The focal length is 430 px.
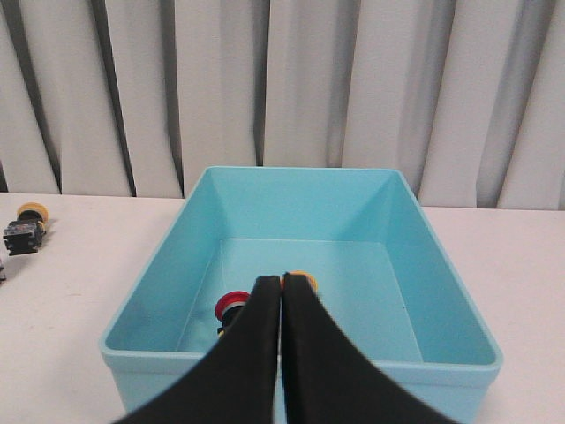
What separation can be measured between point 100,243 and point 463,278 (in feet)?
1.490

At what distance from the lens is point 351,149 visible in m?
0.638

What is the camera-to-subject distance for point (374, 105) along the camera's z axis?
1.958 ft

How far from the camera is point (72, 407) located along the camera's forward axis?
346mm

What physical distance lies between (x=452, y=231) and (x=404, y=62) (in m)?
0.238

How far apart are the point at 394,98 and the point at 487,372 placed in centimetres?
40.7

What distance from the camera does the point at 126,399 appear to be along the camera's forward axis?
28.9 centimetres

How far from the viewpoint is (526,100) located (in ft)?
1.963

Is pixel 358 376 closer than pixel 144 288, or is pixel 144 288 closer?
pixel 358 376

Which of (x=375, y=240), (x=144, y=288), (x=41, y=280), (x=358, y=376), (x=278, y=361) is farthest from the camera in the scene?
(x=375, y=240)

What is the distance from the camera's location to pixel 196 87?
1.970 feet

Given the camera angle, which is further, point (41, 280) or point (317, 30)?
point (317, 30)

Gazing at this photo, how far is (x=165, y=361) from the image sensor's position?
0.874 feet

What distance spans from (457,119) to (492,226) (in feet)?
0.522

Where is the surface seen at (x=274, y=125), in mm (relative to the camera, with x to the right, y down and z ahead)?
(-8, -108, 621)

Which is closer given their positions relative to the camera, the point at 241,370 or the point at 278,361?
the point at 241,370

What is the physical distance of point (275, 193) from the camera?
21.42 inches

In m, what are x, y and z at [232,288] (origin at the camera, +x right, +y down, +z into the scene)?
(-0.052, 0.096, 0.480)

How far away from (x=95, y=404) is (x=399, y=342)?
267mm

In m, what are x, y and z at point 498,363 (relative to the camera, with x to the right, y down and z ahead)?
(0.129, 0.096, 0.260)

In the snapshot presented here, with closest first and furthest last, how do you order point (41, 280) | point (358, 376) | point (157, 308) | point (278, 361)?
1. point (358, 376)
2. point (278, 361)
3. point (157, 308)
4. point (41, 280)

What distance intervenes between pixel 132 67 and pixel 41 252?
0.877ft

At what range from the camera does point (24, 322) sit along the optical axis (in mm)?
434
